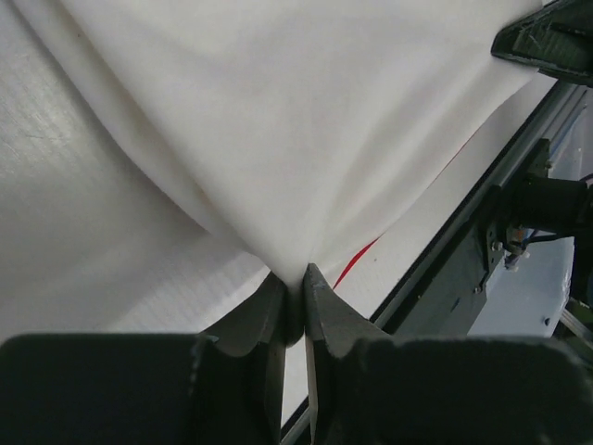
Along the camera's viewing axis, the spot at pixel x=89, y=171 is 12.9 centimeters out.
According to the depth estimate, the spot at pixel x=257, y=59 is 13.3 centimeters from the camera.
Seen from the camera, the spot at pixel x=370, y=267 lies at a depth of 26.5 centimeters.
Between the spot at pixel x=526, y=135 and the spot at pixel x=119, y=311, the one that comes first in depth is the spot at pixel x=119, y=311.
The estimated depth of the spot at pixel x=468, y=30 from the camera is 21.9 centimeters.
